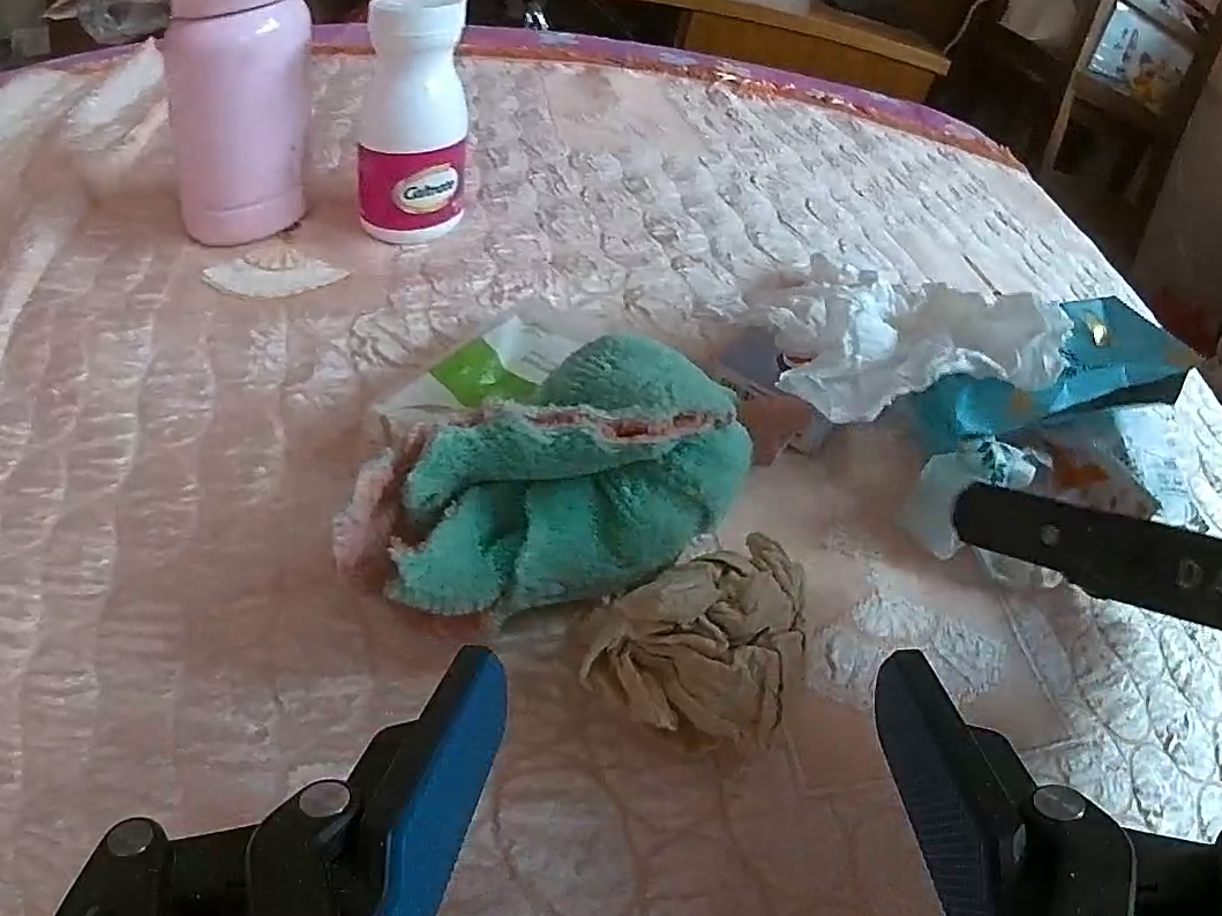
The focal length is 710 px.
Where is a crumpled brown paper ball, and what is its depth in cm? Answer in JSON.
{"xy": [699, 651], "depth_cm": 14.5}
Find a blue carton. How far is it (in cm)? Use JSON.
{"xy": [1071, 374], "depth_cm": 23.7}
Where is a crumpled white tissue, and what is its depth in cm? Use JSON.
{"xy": [882, 339], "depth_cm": 22.8}
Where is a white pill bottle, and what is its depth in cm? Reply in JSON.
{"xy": [415, 121], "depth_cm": 24.4}
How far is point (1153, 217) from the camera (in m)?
1.262
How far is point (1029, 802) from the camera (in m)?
0.071
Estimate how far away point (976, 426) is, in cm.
23.6
